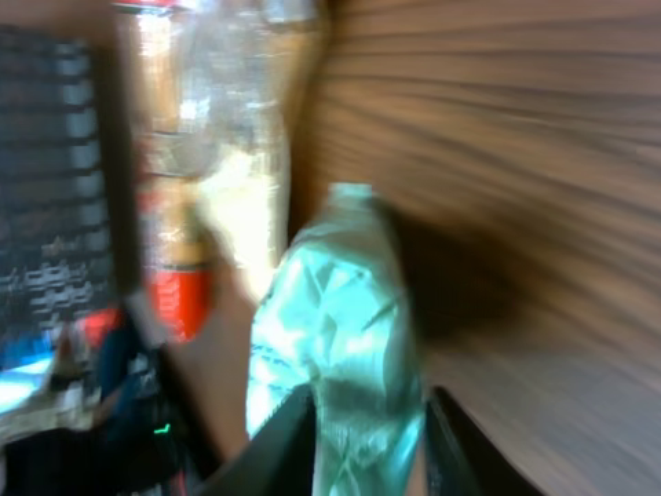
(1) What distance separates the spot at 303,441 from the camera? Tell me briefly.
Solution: Looks like 3.1 inches.
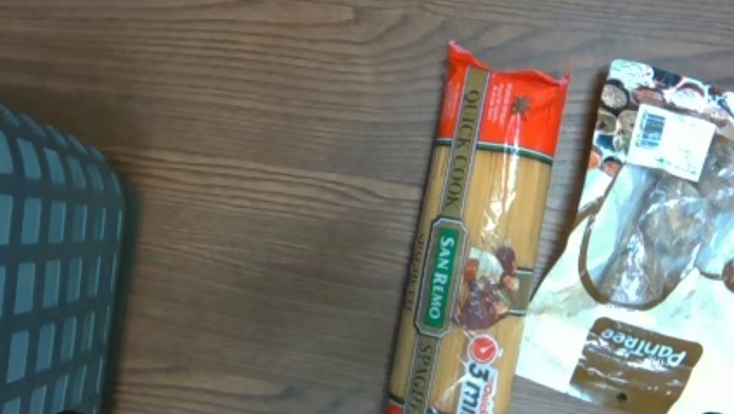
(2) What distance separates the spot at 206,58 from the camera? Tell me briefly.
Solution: Looks like 17.3 inches.
